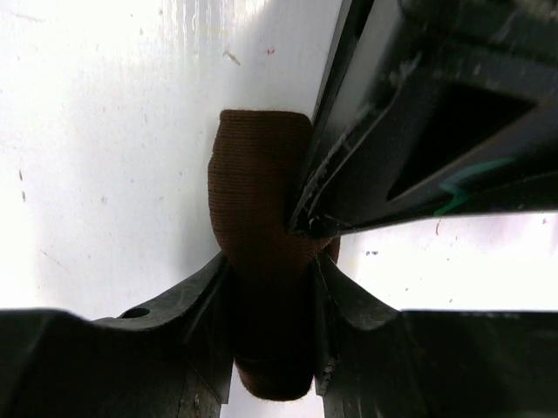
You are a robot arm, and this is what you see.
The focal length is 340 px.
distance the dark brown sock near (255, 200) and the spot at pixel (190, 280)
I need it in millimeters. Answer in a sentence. From the dark brown sock near (255, 200) to the spot at pixel (190, 280) it is 34 mm.
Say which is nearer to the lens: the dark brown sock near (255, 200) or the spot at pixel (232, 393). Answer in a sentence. Of the dark brown sock near (255, 200) and the spot at pixel (232, 393), the shallower in depth is the dark brown sock near (255, 200).
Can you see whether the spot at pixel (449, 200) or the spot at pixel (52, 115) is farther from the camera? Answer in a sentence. Between the spot at pixel (449, 200) and the spot at pixel (52, 115), the more distant from the lens is the spot at pixel (52, 115).
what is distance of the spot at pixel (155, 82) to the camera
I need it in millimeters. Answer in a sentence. The distance from the camera to the spot at pixel (155, 82) is 124 mm.
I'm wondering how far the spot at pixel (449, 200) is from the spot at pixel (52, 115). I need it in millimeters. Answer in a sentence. Measured in 3D, the distance from the spot at pixel (52, 115) to the spot at pixel (449, 200) is 132 mm.
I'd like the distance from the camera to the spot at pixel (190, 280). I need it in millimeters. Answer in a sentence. The spot at pixel (190, 280) lies at roughly 101 mm from the camera.
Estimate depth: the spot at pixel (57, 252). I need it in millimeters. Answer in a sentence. The range from the camera to the spot at pixel (57, 252) is 136 mm.
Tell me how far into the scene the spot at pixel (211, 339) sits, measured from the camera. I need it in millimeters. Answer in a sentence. In this image, the depth of the spot at pixel (211, 339) is roughly 98 mm.
